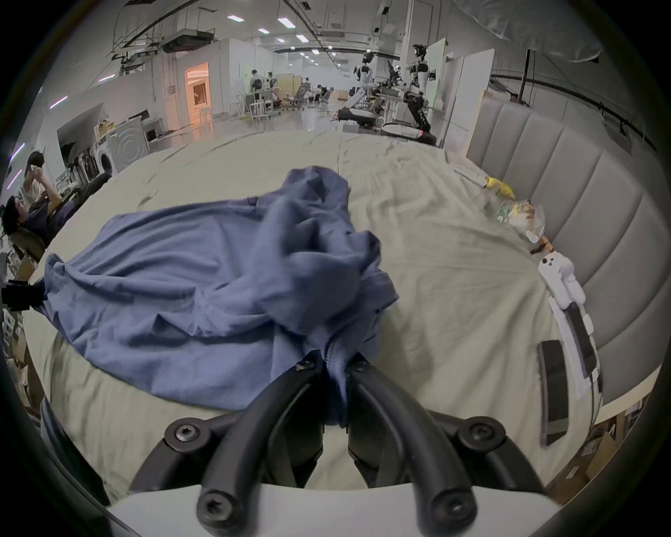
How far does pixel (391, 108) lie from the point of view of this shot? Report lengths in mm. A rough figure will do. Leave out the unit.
3132
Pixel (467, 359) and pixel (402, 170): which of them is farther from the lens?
pixel (402, 170)
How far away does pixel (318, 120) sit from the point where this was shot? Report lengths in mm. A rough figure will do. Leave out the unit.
3644
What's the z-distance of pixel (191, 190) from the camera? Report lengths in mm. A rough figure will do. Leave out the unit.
350
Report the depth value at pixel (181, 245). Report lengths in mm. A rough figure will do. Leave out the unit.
225
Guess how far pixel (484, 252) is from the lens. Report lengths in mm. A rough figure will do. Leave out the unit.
284
